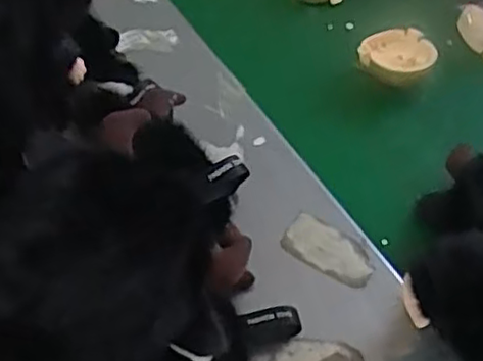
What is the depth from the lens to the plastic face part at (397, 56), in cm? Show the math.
Opposite edges: (357, 55), (438, 55)
Physical span across the view ~ 5.5 cm
Span in pixels = 438 - 357 = 81 px
Focal length ~ 680 px
Depth = focal length * physical span / span in pixels = 680 * 5.5 / 81 = 46.2 cm
